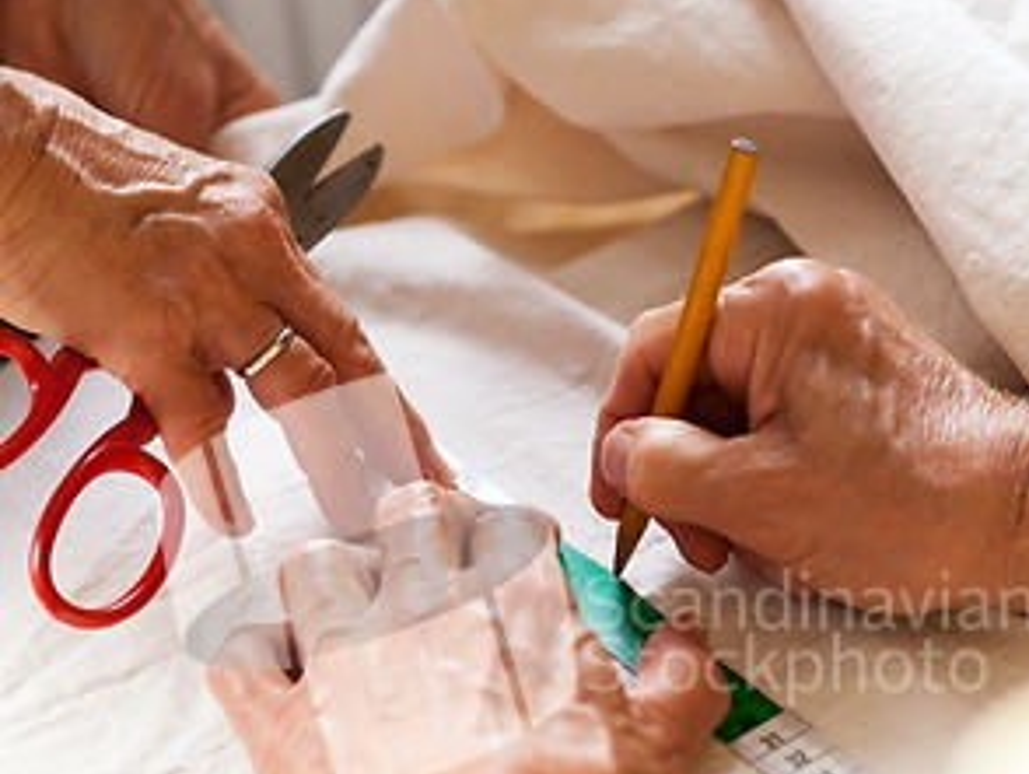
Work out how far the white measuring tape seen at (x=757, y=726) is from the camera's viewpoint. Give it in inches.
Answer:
31.6 in.
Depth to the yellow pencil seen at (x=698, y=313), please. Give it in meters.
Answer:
0.832 m.
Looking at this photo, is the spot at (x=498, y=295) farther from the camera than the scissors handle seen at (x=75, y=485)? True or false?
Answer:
True.
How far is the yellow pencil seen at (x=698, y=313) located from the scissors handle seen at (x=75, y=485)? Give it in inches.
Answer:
7.4 in.
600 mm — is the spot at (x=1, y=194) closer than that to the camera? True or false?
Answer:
False.
